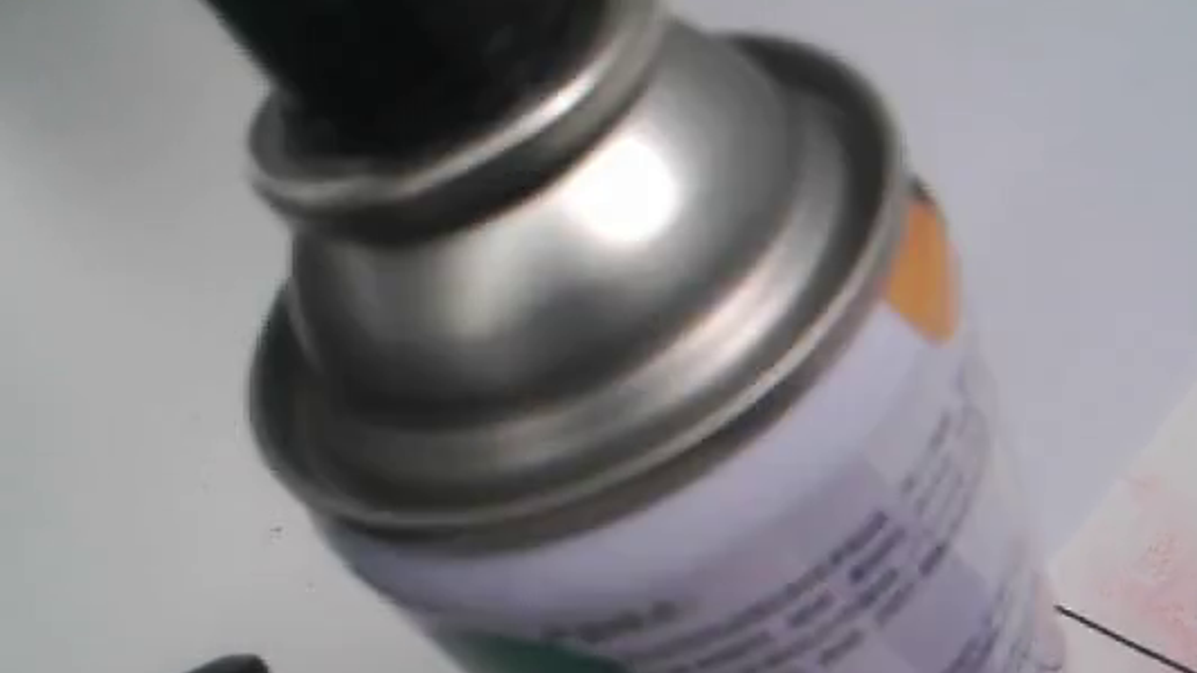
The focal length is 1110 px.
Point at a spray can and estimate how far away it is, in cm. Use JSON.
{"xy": [622, 388], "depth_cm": 7.5}
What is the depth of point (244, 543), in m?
0.300
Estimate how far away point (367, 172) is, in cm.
7.3
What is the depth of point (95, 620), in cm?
30.2
